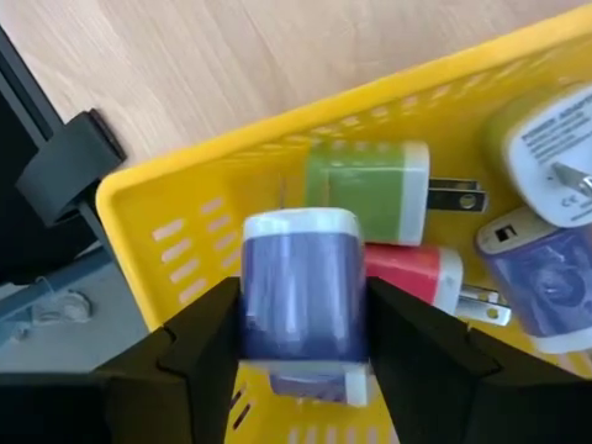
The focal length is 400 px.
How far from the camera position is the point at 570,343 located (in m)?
0.118

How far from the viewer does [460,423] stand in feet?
0.211

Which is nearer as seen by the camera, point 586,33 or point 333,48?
point 586,33

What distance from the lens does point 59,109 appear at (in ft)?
0.567

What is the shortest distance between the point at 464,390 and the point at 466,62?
6.2 cm

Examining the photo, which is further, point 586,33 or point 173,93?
point 173,93

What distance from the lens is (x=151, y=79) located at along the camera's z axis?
15.9 cm

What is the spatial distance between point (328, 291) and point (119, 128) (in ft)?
0.434

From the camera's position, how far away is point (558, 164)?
0.097 metres

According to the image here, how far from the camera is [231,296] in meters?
0.090

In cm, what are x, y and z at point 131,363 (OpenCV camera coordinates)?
(-2.5, 2.2, 5.9)

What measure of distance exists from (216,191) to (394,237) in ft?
0.209

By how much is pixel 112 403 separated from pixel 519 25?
0.145 metres

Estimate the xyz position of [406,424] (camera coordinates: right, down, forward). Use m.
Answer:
(0.022, 0.041, 0.082)

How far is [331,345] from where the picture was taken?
0.271 ft

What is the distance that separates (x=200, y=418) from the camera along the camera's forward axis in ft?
0.210

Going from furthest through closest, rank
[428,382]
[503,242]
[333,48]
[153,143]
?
1. [153,143]
2. [333,48]
3. [503,242]
4. [428,382]
